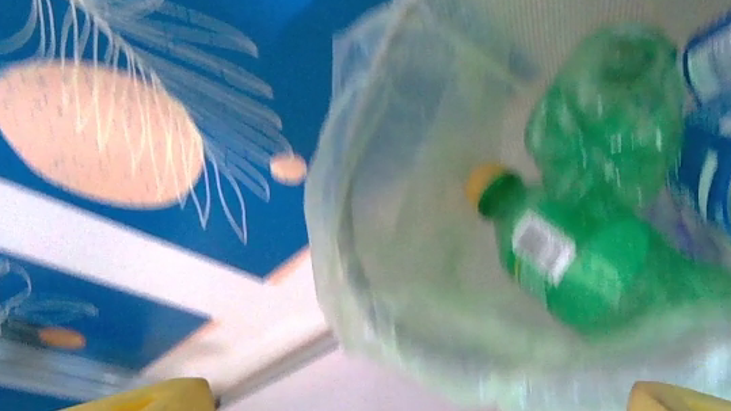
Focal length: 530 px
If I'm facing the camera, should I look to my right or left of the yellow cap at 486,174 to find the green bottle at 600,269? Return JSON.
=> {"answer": "left"}
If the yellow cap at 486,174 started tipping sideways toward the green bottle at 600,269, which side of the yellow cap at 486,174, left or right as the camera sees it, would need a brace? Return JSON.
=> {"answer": "right"}
